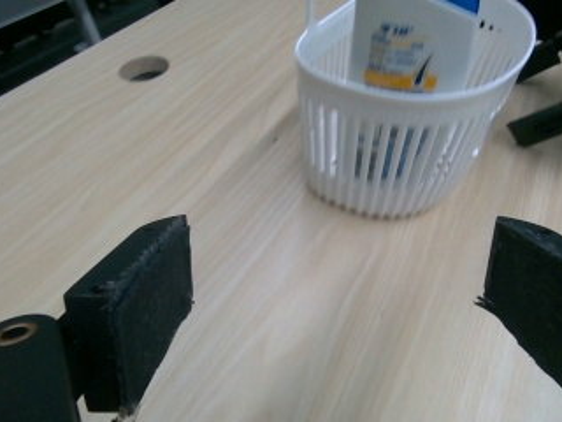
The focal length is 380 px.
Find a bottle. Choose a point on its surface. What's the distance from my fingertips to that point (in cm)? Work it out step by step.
Where the fingertips would meet: at (340, 233), depth ≈ 11.2 cm
Bottle: at (413, 36), depth ≈ 17.0 cm
Forward = object depth - fingertip depth = 17.0 - 11.2 = 5.8 cm
Right of the fingertips ≈ 3.9 cm
Down from the fingertips ≈ -8.5 cm
Straight-line distance = √(forward² + right² + down²) = √(5.8² + 3.9² + (-8.5)²) = 11.0 cm
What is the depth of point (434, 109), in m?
0.18
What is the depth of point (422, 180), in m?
0.23
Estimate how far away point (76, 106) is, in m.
0.34
